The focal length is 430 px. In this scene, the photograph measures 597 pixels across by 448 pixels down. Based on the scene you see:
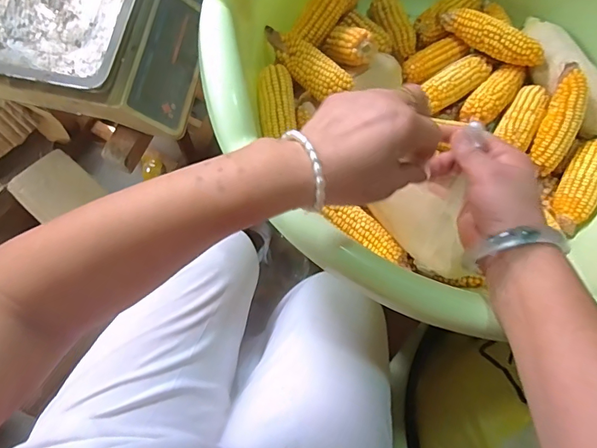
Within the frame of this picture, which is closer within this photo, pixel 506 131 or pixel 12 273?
pixel 12 273

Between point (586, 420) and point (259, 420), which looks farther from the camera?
point (259, 420)

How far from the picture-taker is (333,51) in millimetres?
576

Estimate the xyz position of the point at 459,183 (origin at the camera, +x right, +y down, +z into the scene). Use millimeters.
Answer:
(136, -37, 398)

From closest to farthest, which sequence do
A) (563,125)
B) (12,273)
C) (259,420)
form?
(12,273), (259,420), (563,125)

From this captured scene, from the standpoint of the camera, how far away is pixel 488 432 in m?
0.636

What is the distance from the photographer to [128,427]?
37.9 centimetres

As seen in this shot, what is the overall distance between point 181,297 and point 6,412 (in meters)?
0.224

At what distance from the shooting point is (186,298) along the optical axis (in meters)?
0.452

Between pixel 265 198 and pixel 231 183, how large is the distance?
0.077ft

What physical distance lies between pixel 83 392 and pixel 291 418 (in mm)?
198

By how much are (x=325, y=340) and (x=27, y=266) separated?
313mm

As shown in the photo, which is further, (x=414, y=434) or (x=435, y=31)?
(x=414, y=434)

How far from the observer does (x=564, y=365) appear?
30.1 cm

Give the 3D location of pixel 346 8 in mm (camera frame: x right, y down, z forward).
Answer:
(64, -311, 618)

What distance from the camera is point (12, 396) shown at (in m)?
0.229

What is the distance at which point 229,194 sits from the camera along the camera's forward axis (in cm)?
26.4

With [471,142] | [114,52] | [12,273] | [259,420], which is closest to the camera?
[12,273]

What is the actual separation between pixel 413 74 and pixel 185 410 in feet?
1.703

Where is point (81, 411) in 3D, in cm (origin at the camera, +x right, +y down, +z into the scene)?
(-19.7, 16.8, 37.8)

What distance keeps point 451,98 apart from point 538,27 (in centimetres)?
16.7

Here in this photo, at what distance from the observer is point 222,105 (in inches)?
15.54

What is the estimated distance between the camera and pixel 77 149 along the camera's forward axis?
0.939 m
